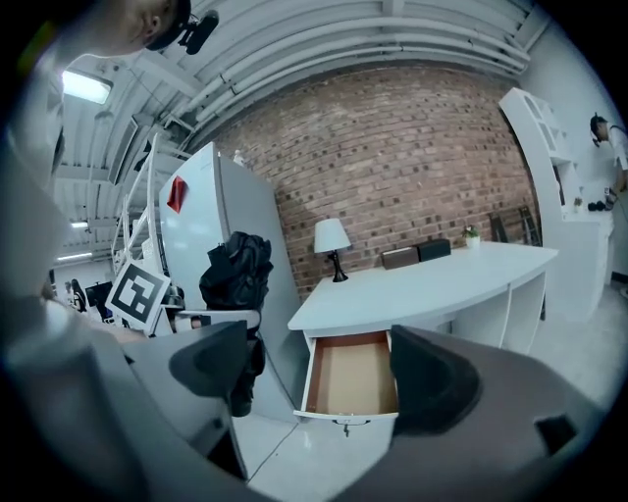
Q: Is pixel x=276, y=360 further away from the camera than the umbrella at x=235, y=271?
A: Yep.
Q: Please determine whether pixel x=319, y=118 is closer to the camera than the drawer at x=352, y=377.
A: Nope.
Q: Measured from the camera, is pixel x=339, y=340 farther than pixel x=193, y=326?
A: Yep.
Q: How far into the scene is pixel x=327, y=364, counting from the camera? [cm]
A: Roughly 52.8 cm from the viewpoint.
Q: How much distance lies between pixel x=319, y=118 and the drawer at x=352, y=377, point to point? [cm]
A: It's about 158.1 cm.
